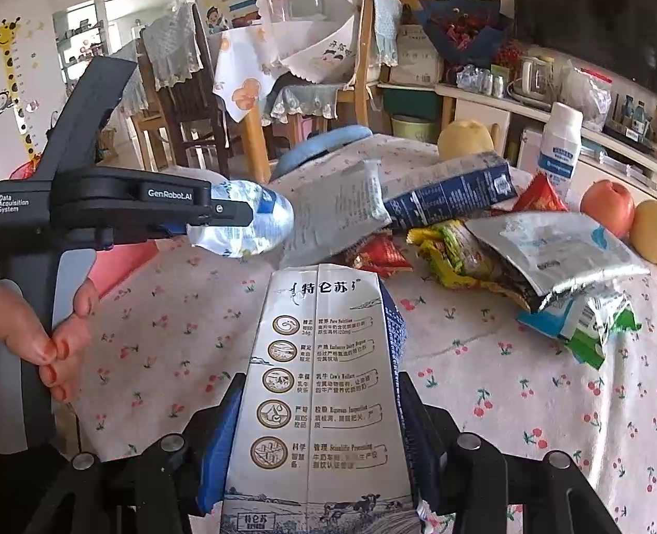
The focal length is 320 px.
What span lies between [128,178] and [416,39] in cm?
162.9

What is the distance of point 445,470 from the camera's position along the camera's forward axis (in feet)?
0.215

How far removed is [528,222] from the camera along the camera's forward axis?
0.676 feet

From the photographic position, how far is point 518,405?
0.152 meters

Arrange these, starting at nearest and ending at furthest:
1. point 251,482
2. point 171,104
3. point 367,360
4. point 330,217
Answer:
point 251,482 → point 367,360 → point 330,217 → point 171,104

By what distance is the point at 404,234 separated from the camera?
0.283m

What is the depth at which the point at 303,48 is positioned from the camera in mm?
1168

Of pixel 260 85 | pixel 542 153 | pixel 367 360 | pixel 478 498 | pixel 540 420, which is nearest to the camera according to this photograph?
pixel 478 498

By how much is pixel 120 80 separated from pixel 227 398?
0.166 m

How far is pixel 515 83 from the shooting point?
1.030m

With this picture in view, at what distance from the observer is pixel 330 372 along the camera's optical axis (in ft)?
0.364

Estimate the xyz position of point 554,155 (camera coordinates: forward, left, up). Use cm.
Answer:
(28.9, -26.2, 13.8)

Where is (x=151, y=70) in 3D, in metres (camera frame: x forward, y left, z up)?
(1.145, 0.828, 0.966)

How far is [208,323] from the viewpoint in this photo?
0.723ft

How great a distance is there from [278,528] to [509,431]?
0.461 feet

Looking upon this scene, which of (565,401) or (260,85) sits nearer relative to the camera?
(565,401)

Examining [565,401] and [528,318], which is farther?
[528,318]

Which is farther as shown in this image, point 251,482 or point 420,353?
point 420,353

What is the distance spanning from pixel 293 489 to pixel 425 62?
1659mm

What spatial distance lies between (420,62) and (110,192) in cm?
160.2

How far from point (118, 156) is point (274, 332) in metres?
3.477

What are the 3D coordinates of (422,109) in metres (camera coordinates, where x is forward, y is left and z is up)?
(1.358, -0.447, 0.763)

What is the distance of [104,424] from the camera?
0.503 feet
